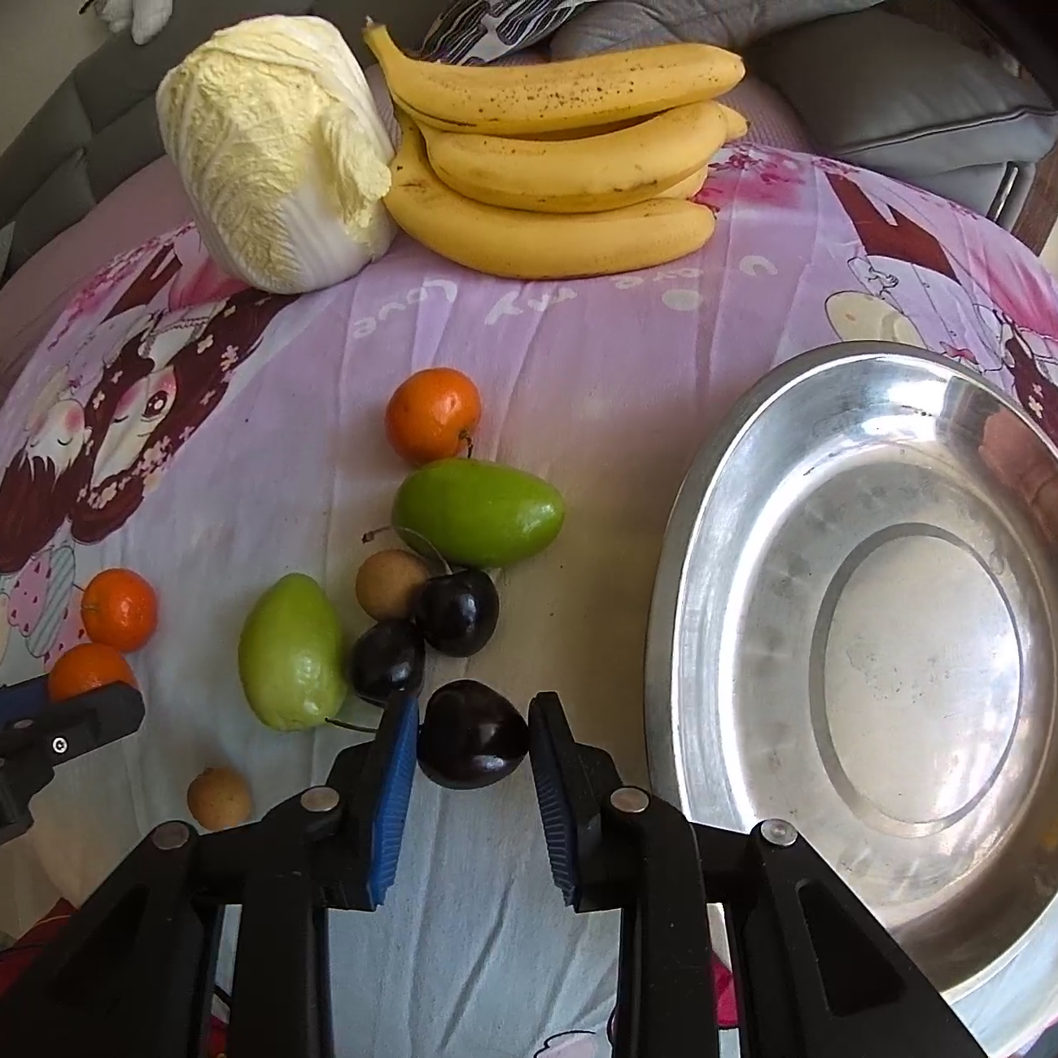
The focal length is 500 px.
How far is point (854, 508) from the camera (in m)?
0.14
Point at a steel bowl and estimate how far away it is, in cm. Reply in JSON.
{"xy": [702, 570], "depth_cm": 12.8}
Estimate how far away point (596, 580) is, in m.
0.16
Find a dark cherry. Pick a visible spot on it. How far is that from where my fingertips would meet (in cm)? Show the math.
Where the fingertips would meet: pixel (471, 711), depth ≈ 12.9 cm
Dark cherry: pixel (473, 735), depth ≈ 11.9 cm
Forward = object depth - fingertip depth = 11.9 - 12.9 = -1.0 cm
Right of the fingertips ≈ 0.0 cm
Down from the fingertips ≈ 0.3 cm
Total distance = √(forward² + right² + down²) = √((-1.0)² + 0.0² + 0.3²) = 1.0 cm
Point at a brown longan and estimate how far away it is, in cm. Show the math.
Position in the image: (391, 583)
Edges: (368, 616), (406, 550)
Span in pixels = √((406 - 368)² + (616 - 550)²) = 76 px
Real span ≈ 2.5 cm
Distance from the camera = focal length × real span / span in pixels = 500 × 2.5 / 76 = 16.4 cm
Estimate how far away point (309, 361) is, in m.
0.22
